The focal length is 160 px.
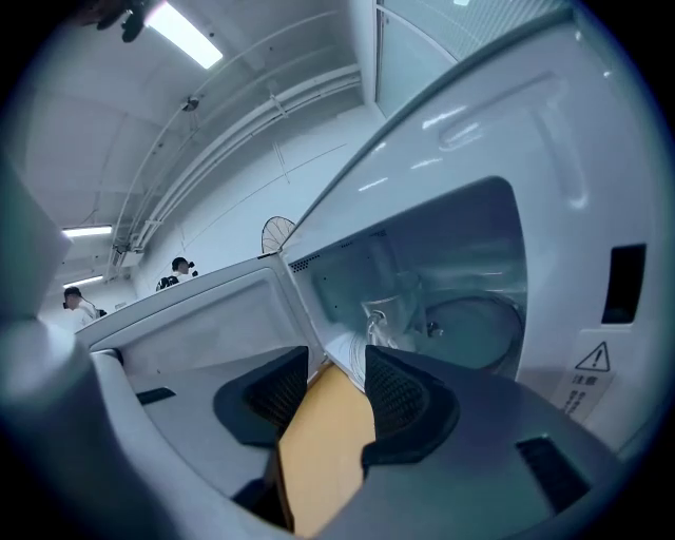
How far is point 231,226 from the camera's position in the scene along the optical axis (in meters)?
2.169

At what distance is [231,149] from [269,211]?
101.2 cm

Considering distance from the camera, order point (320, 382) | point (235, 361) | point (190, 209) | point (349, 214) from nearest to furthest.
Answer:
point (349, 214) → point (235, 361) → point (320, 382) → point (190, 209)

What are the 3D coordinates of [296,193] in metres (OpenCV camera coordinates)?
(-0.474, -0.913, 1.888)

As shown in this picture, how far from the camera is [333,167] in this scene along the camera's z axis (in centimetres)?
173.8

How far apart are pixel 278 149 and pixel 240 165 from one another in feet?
2.221

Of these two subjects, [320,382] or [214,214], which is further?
[214,214]

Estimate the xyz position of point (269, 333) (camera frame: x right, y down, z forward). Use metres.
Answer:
(-0.106, 0.111, 0.238)

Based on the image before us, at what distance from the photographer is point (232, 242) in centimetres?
219.9

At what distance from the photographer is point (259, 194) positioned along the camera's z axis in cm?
200.1

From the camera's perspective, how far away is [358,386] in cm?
21.2

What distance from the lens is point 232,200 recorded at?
2107mm

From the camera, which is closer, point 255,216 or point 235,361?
point 235,361

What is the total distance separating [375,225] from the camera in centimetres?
7.3

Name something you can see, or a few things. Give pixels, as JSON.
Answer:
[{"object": "glass turntable", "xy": [486, 316]}, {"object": "cup", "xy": [382, 315]}]

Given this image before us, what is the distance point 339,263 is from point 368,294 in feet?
0.349

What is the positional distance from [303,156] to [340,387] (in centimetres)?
229.3

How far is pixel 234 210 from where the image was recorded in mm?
2120
